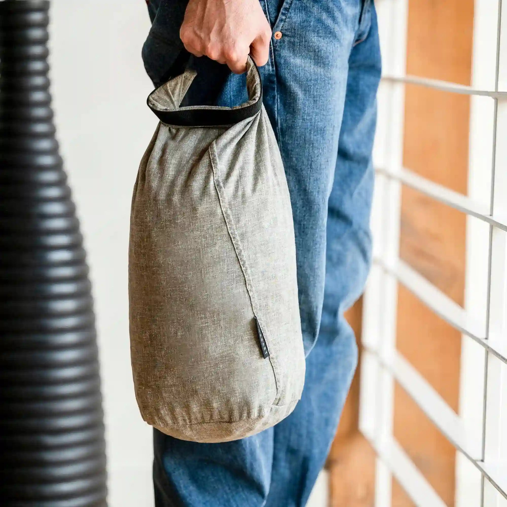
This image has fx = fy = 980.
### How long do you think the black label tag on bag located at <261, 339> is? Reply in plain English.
Roughly 0.047m.

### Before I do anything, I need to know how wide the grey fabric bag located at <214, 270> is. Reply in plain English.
I'd estimate 0.175m.

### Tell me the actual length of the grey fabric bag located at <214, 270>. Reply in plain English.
It comes to about 0.392m.

